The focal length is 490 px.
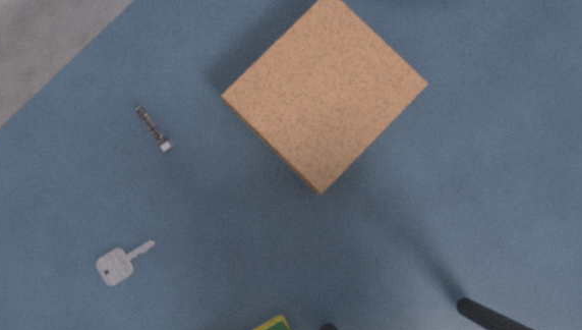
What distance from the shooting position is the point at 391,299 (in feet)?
1.405

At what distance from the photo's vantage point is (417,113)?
17.37 inches

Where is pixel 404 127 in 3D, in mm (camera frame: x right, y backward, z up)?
(101, -440, 33)

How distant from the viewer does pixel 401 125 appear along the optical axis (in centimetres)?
44.0

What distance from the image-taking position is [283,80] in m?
0.400

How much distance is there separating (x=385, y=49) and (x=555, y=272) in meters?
0.245

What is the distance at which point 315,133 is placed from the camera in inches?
15.68

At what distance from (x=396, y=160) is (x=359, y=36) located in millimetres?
113

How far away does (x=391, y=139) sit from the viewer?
438 millimetres

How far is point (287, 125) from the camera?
398 millimetres

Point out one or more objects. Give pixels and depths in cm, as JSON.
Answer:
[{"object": "box", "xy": [324, 92], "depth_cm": 40.1}, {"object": "key", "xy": [119, 263], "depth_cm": 41.6}, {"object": "bolt", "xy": [155, 131], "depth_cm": 41.9}]

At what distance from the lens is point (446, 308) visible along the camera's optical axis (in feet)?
1.411

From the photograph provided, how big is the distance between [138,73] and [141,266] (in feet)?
0.546

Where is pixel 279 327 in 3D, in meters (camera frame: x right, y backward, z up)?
(-0.009, -0.394, -0.128)
